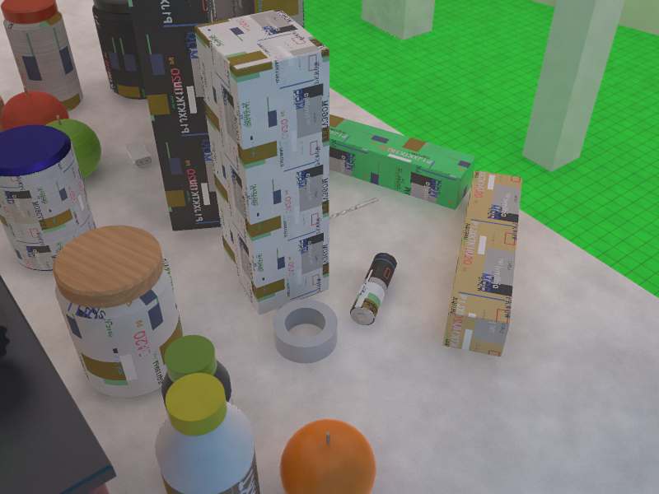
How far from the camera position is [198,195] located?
62.2cm

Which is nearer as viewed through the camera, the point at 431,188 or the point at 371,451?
the point at 371,451

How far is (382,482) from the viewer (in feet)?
1.47

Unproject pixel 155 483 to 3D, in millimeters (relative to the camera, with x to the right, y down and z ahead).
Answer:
(-115, 157, 448)

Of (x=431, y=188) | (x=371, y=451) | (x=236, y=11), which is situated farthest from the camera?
(x=236, y=11)

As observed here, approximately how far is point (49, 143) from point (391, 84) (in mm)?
2156

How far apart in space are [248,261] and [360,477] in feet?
0.67

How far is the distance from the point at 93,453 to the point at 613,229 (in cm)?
192.7

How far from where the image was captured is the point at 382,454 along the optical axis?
18.30 inches

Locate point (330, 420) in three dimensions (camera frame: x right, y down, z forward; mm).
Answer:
(1, 110, 428)

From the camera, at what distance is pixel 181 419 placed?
0.34m

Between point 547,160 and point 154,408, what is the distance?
1.88 metres

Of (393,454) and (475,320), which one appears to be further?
(475,320)

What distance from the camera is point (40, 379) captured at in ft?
0.85

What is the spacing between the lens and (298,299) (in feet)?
1.88

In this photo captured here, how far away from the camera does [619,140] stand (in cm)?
229.5

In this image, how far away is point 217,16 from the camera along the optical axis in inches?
31.84

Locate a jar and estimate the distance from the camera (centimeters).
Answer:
(42, 48), 75.2 centimeters
